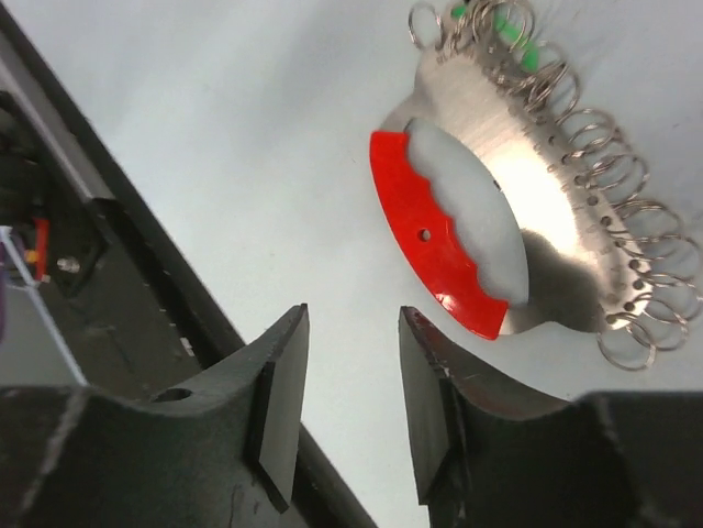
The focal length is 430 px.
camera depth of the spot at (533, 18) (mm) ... 185
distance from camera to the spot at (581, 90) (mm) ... 179
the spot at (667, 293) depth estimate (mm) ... 170
